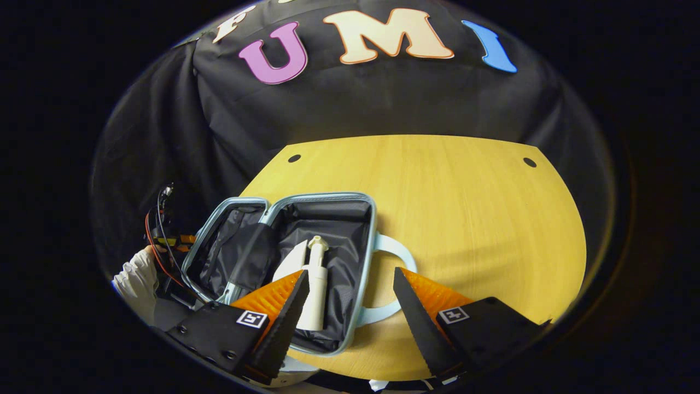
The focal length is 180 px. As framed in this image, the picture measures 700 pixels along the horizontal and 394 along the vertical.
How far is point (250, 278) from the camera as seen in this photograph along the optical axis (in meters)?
0.243

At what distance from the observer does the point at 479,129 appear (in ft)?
1.593

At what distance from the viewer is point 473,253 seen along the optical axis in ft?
0.838

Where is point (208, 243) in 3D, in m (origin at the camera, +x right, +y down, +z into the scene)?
(-0.369, 0.122, 0.331)

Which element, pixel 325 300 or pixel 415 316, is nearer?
pixel 415 316

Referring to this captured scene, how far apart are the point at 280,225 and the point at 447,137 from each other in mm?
660

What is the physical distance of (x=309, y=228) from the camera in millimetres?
362

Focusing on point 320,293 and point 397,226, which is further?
point 397,226

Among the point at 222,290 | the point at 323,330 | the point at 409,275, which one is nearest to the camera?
the point at 409,275

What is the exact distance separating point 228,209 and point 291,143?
1.630ft

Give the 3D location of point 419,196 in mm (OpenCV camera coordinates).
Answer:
(162, -13, 390)

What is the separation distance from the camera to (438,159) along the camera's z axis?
47.2cm

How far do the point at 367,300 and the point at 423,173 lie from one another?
1.231 feet

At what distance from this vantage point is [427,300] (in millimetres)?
88

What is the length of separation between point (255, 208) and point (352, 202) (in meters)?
0.258

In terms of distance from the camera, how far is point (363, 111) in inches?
22.69

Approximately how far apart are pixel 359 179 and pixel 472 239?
13.33 inches

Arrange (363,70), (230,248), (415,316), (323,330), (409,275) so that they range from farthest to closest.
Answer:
(363,70)
(230,248)
(323,330)
(409,275)
(415,316)

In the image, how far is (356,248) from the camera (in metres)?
0.305

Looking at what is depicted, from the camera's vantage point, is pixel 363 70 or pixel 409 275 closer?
pixel 409 275

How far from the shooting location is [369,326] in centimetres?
21.1

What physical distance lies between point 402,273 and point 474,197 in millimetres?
339

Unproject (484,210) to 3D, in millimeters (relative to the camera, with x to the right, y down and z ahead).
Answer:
(304, 23, 309)
